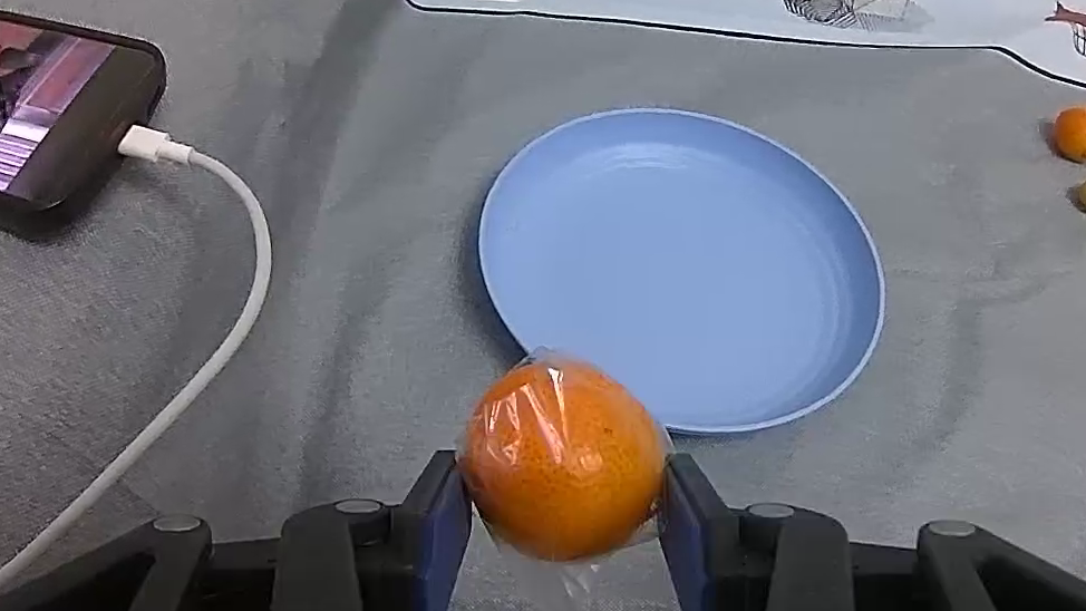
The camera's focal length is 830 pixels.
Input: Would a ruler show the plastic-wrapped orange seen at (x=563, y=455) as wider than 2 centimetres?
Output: Yes
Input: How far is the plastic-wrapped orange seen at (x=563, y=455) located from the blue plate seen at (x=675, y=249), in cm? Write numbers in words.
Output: Twenty-nine centimetres
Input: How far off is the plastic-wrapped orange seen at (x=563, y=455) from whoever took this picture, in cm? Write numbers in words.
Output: Thirteen centimetres
